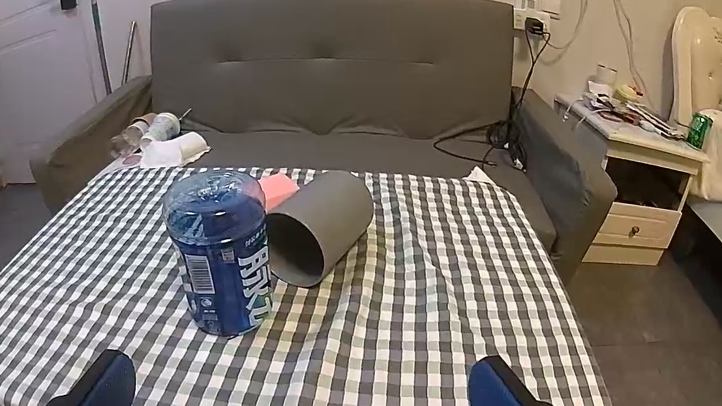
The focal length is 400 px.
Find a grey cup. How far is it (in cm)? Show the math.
Location: (319, 229)
Edges: (288, 197), (346, 254)
Size in the image = √((346 − 288)² + (254 − 197)²) = 81 px
Real size ≈ 6.7 cm
Depth = focal length × real size / size in the image = 400 × 6.7 / 81 = 33.1 cm
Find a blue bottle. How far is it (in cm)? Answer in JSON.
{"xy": [221, 251], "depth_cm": 25.2}
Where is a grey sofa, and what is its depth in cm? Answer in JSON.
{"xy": [330, 88], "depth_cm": 114.0}
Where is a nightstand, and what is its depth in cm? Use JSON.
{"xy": [644, 180], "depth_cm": 99.4}
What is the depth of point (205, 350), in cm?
28.6
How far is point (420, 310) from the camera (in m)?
0.315
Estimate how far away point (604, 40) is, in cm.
97.4
